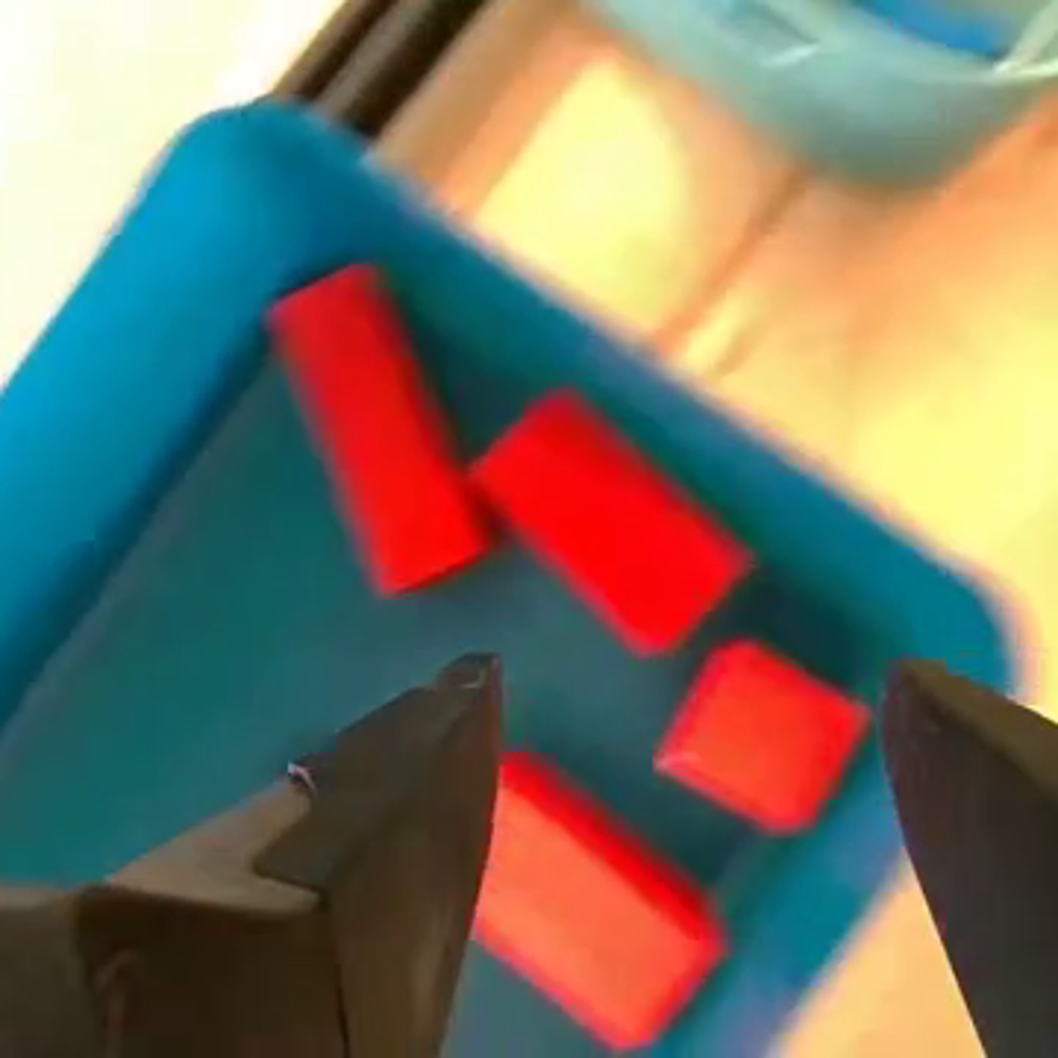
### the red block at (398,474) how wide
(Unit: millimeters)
28mm

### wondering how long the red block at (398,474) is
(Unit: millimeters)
74mm

